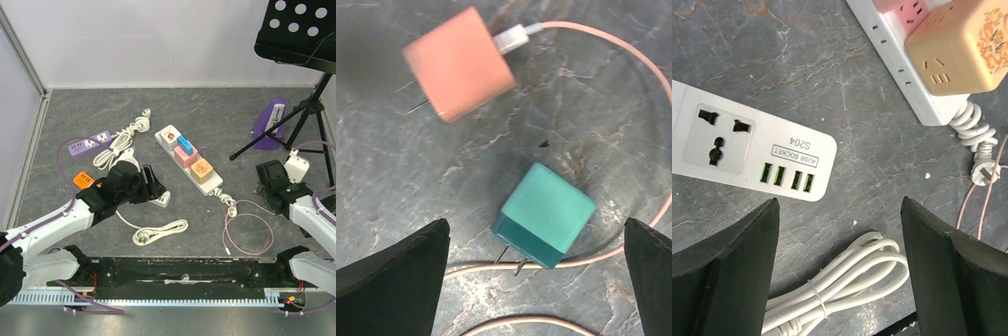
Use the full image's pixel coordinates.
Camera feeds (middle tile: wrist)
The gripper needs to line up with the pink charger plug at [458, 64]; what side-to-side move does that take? 3.8cm left
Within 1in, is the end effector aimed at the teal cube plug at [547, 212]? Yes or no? yes
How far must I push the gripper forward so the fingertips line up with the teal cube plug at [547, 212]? 1.8cm
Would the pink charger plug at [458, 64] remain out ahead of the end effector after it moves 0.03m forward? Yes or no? yes
